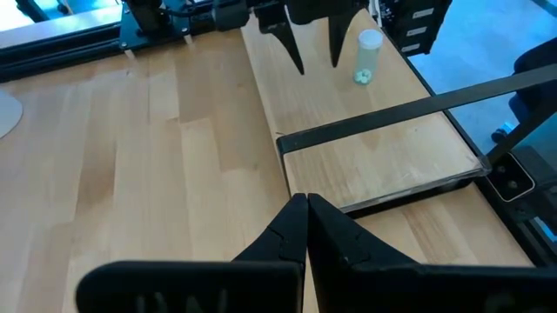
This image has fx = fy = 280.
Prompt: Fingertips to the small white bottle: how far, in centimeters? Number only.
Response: 27

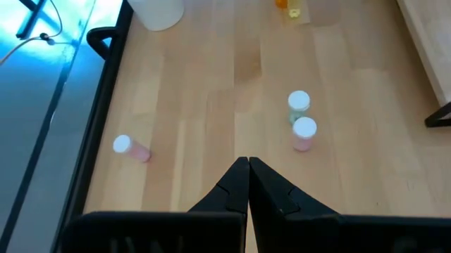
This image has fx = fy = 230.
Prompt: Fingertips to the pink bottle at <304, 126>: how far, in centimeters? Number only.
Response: 18

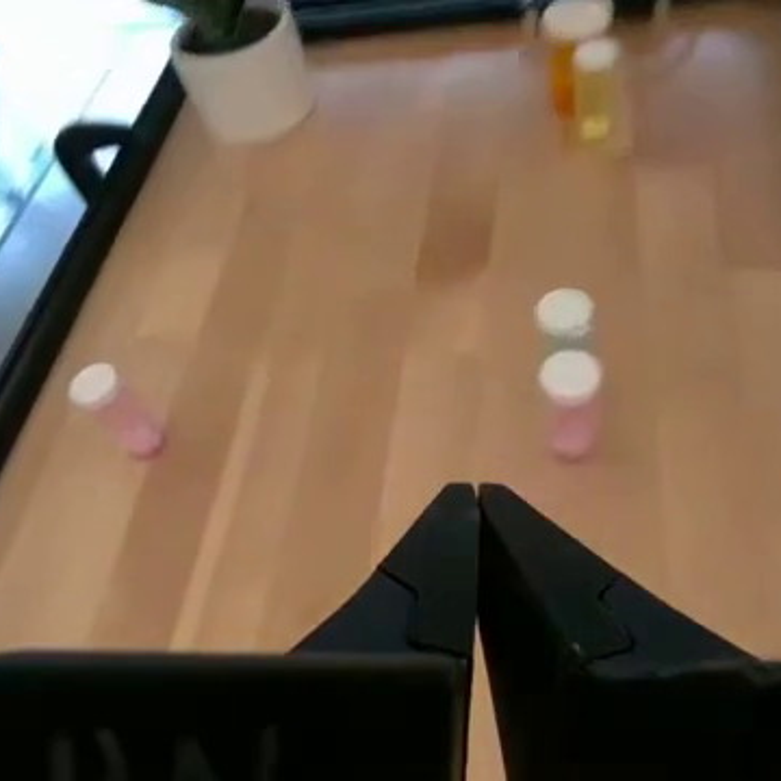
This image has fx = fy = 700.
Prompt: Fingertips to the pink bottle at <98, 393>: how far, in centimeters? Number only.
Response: 31

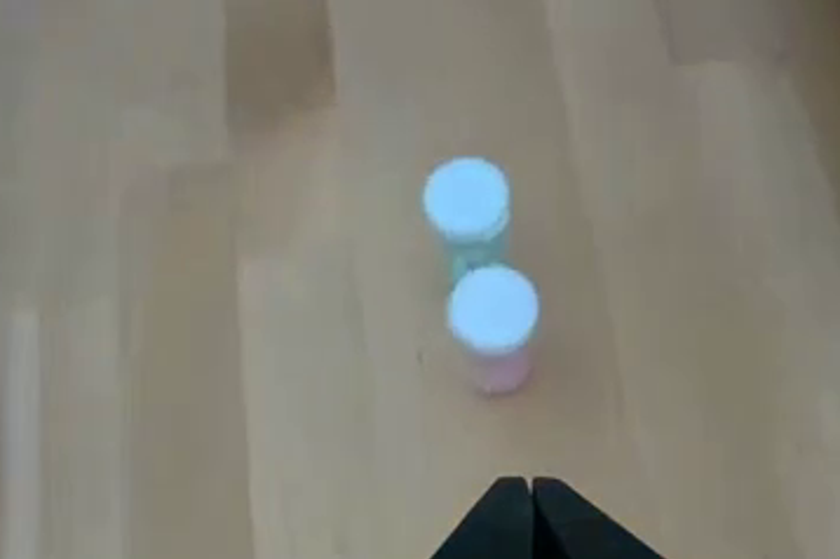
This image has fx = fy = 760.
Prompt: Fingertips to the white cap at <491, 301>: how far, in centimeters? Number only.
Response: 12

